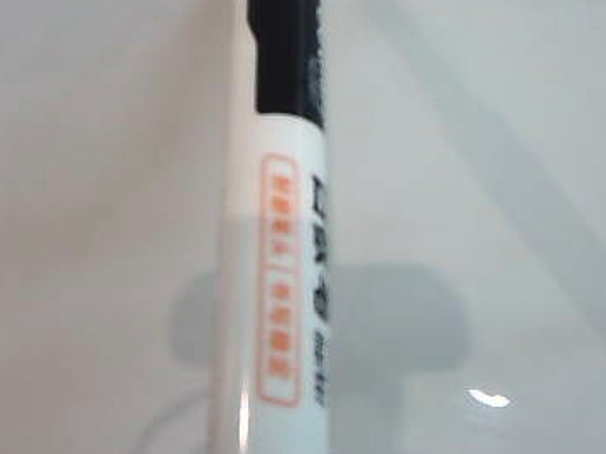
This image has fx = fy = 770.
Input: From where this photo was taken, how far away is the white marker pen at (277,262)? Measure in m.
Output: It's about 0.105 meters away.
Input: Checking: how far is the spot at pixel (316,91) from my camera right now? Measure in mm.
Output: 123 millimeters from the camera.
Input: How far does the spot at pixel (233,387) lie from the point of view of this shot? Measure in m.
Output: The camera is 0.098 meters from the spot at pixel (233,387).
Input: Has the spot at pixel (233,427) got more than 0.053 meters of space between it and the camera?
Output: yes
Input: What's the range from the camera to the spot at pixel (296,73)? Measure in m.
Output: Roughly 0.122 meters from the viewpoint.
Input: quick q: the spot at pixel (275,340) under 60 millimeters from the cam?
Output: no
